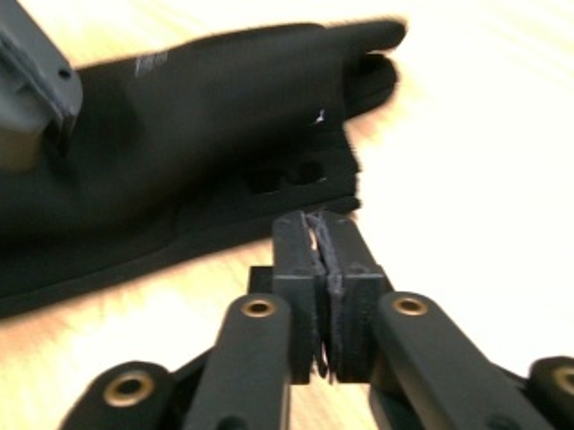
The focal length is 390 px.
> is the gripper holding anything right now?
no, its fingers look closed together with nothing held between them.
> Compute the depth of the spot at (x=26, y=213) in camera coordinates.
~5.0 inches
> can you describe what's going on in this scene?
a black gripper with brass-coloured rings at its joints points toward a folded piece of black fabric on a light wood-look surface. the fabric has a few small pale marks on it, and part of a dark grey object pokes in from the left. the right side of the surface is washed out by bright light.
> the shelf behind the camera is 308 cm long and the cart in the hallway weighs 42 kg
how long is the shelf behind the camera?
308 cm
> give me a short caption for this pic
robot gripper beside folded black fabric
